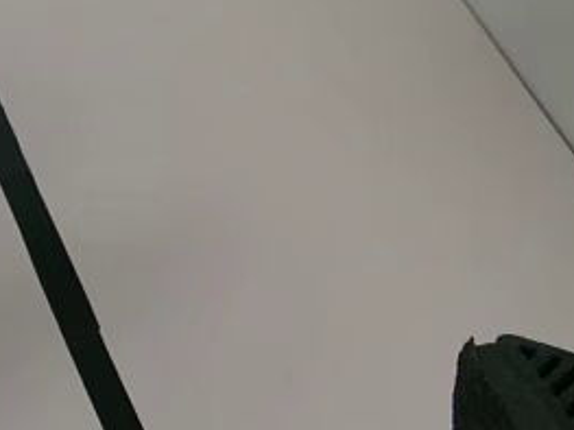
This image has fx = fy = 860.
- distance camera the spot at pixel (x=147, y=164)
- 49.8 centimetres
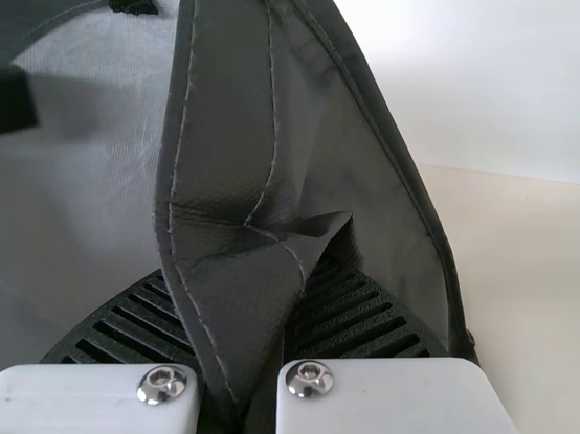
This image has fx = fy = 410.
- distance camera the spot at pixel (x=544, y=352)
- 34.1 centimetres
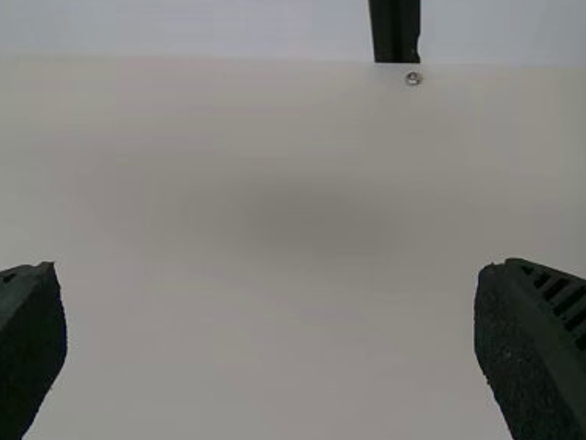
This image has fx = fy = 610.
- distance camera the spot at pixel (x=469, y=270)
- 42.5 centimetres
